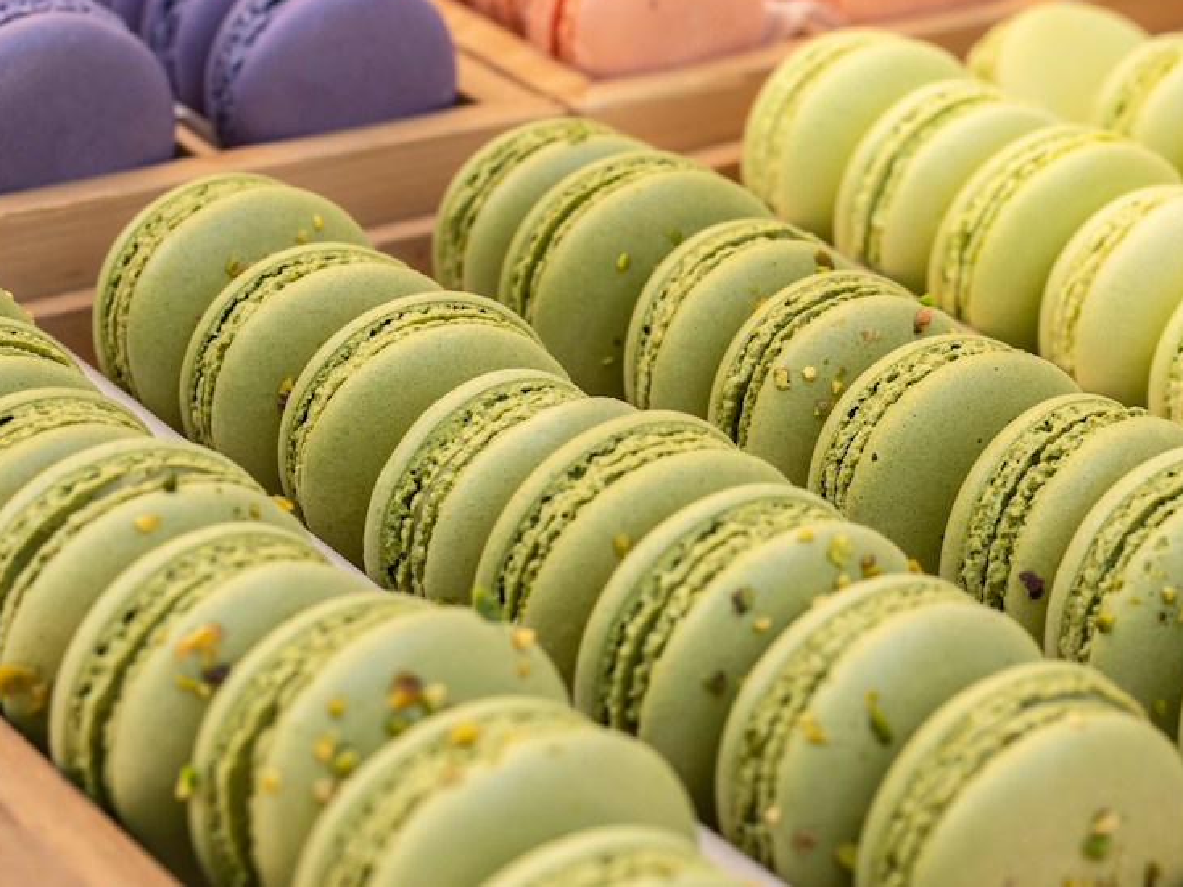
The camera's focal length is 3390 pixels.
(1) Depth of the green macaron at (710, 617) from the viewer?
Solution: Close to 0.419 m.
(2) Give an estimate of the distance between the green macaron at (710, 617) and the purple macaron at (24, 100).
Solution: roughly 0.213 m
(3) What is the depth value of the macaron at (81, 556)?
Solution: I'd estimate 0.427 m.
